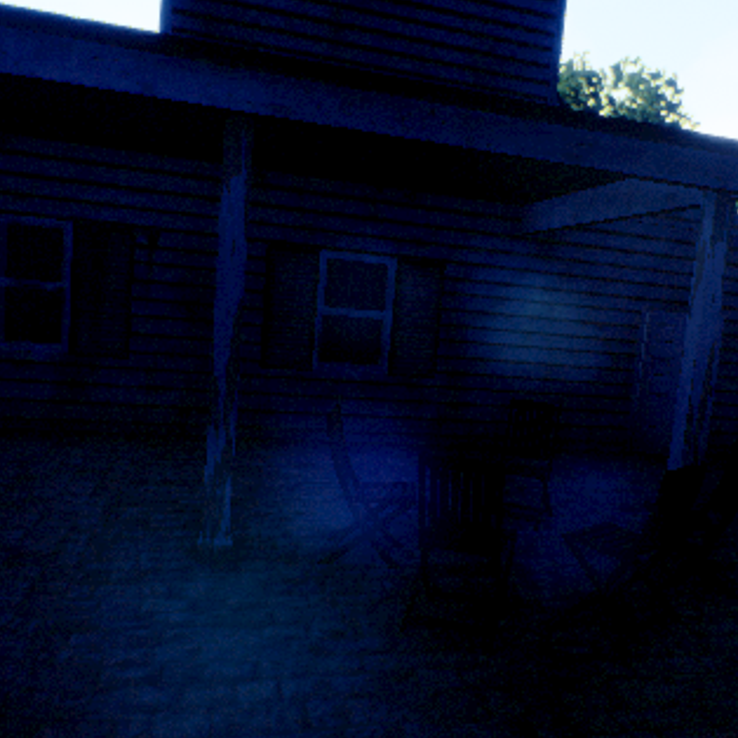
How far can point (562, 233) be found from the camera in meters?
10.8

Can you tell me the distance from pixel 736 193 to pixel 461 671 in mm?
4293

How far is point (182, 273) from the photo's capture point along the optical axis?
996 centimetres

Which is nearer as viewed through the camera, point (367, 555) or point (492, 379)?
point (367, 555)

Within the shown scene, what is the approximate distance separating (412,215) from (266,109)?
18.1 feet

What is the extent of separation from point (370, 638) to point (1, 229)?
685 inches

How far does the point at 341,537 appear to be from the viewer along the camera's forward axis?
20.3ft

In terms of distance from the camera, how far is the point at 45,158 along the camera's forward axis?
31.4 ft

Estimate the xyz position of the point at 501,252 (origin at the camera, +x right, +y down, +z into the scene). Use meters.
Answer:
(1.93, -1.65, 10.65)

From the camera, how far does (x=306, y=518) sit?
6.81 metres

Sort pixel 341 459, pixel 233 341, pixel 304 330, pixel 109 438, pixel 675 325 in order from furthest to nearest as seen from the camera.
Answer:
pixel 675 325 → pixel 304 330 → pixel 109 438 → pixel 341 459 → pixel 233 341

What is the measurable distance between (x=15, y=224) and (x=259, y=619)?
7.07m

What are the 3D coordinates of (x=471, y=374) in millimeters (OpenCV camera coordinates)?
(1515, 96, 10766)

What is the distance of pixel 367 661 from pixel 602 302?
8.13 meters

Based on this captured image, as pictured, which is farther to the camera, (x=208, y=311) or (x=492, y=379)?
(x=492, y=379)

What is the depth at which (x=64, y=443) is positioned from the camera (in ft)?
30.1

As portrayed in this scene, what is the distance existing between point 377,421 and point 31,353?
14.4 ft

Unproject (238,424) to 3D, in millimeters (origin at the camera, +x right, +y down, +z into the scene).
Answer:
(-1680, 752, 10278)

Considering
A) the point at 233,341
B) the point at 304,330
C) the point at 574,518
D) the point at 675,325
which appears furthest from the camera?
the point at 675,325

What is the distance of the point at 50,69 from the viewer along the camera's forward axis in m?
4.81

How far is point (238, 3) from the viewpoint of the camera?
31.9 ft

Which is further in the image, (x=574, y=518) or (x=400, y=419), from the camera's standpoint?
(x=400, y=419)

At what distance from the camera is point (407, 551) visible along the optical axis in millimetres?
6065
